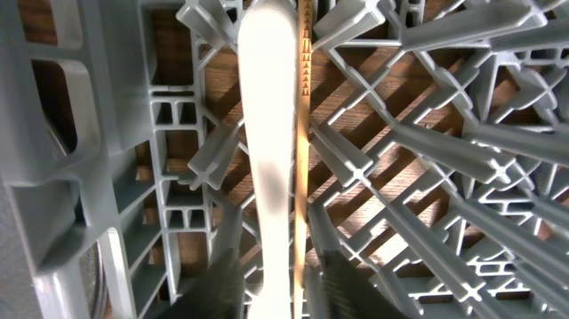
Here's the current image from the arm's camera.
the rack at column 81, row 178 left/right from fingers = 3.0 inches to the left
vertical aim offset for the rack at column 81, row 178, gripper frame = 0.7 inches up
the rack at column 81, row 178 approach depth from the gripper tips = 1.0 inches
